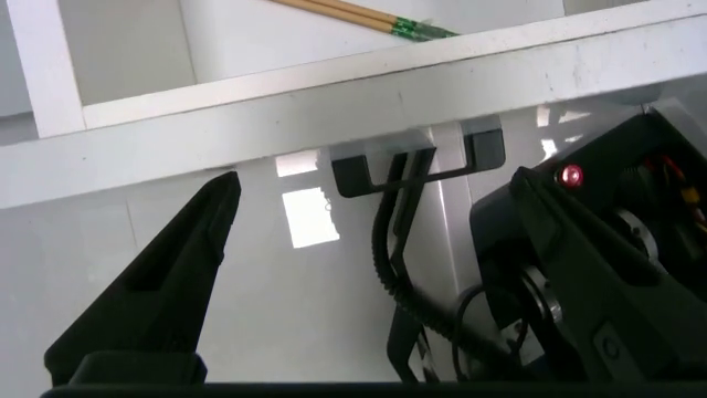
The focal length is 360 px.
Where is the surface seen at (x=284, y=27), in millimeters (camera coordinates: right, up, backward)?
(-52, 137, -281)

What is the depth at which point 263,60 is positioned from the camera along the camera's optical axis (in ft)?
0.924

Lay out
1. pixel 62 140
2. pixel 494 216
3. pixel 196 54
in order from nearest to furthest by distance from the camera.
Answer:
pixel 62 140 < pixel 196 54 < pixel 494 216

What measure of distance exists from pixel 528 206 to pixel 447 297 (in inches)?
13.90

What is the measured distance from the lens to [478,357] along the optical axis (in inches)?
16.92

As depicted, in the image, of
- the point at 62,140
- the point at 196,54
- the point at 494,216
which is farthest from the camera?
the point at 494,216

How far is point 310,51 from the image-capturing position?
28.3 cm

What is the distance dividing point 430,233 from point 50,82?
1.263 ft

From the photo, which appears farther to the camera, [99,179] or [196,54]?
[196,54]

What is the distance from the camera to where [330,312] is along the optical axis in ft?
2.325

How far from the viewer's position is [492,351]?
0.435m

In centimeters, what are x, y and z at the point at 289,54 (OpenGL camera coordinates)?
(-4.8, 11.6, -28.2)

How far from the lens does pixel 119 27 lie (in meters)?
0.186

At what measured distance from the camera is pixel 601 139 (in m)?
0.437

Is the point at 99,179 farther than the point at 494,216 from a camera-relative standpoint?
No

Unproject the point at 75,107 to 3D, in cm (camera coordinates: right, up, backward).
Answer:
(-11.1, 3.9, -14.6)

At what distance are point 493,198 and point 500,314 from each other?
5.72 inches

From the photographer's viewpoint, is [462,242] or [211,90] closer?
[211,90]

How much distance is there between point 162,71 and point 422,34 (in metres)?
0.189

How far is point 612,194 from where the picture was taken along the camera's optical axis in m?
0.449

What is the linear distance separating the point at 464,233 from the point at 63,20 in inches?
15.96

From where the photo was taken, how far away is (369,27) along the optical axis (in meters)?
0.282

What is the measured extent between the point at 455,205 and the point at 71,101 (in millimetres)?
381
